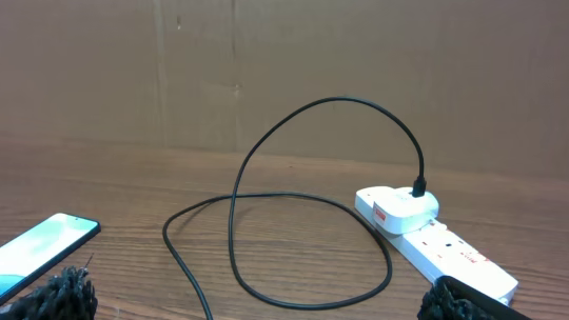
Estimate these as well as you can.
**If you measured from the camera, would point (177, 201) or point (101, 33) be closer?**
point (177, 201)

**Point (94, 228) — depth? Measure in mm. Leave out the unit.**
403

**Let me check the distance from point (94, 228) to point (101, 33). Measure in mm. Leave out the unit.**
387

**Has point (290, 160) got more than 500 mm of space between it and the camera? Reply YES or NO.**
YES

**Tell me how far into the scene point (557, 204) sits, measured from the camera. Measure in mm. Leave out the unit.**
508

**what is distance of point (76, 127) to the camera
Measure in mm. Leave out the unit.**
683

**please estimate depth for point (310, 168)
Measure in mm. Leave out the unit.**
595

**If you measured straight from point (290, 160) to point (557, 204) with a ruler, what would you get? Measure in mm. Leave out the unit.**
406

